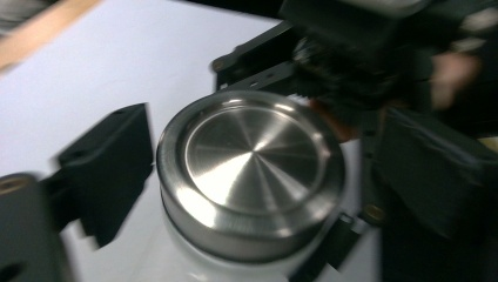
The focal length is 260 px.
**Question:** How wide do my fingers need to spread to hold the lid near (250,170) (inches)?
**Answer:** 2.8 in.

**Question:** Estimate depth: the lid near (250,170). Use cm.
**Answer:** 9.9 cm.

